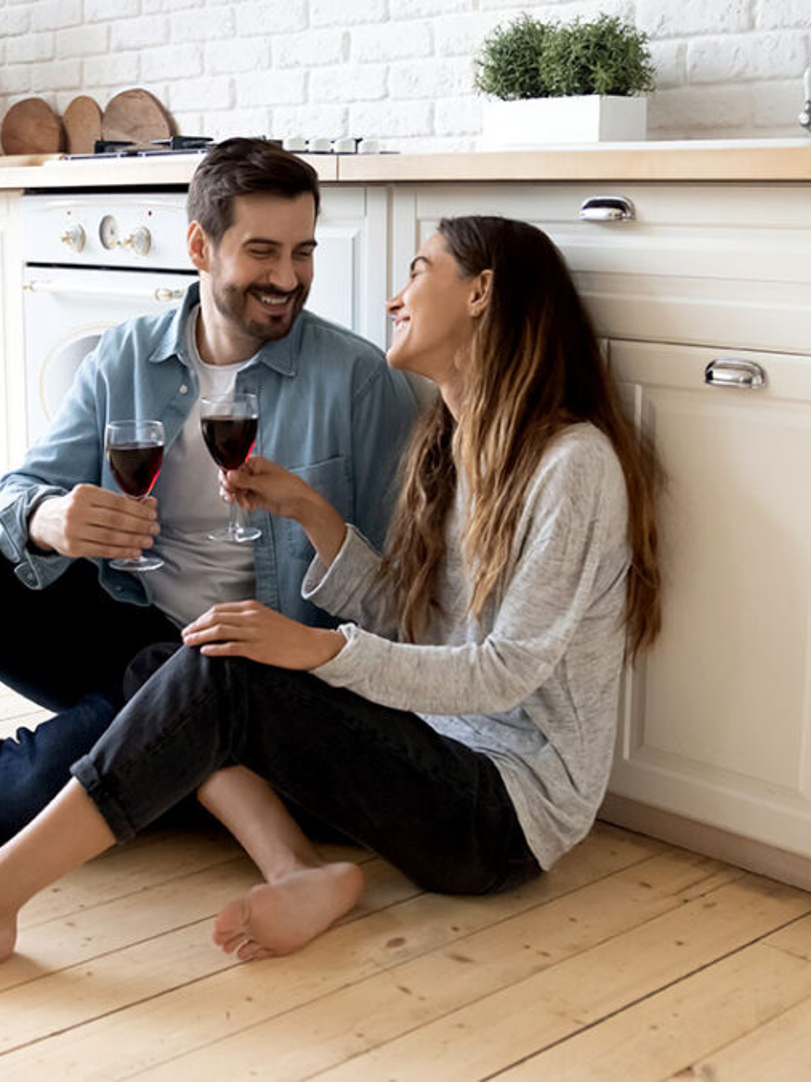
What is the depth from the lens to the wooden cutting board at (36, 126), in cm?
408.2
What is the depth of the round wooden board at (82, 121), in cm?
401.0
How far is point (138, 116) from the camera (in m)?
3.867
